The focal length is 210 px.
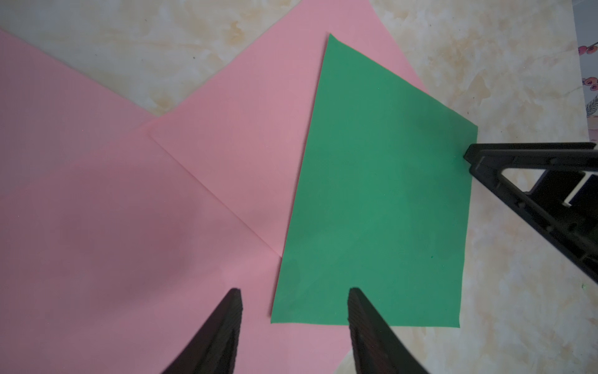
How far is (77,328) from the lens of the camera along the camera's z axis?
3.82 inches

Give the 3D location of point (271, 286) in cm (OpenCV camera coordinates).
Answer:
(-1.6, 6.2, 13.2)

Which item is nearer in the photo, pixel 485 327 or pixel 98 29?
pixel 98 29

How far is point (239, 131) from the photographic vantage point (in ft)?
0.422

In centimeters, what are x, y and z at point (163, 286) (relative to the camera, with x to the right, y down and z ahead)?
(-7.0, 5.1, 11.0)

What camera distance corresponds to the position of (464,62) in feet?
0.722

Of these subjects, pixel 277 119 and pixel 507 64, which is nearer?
pixel 277 119

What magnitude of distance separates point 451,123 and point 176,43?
0.778ft

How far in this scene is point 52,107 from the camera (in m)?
0.097

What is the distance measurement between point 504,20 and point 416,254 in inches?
11.66

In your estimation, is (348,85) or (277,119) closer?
(277,119)

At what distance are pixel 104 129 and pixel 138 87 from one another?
2.6 centimetres

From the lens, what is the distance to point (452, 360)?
193 millimetres

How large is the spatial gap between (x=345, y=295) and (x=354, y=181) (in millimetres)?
78

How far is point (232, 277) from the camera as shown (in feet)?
0.405

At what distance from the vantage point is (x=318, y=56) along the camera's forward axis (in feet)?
0.501

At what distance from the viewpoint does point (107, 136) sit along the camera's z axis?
0.104 m
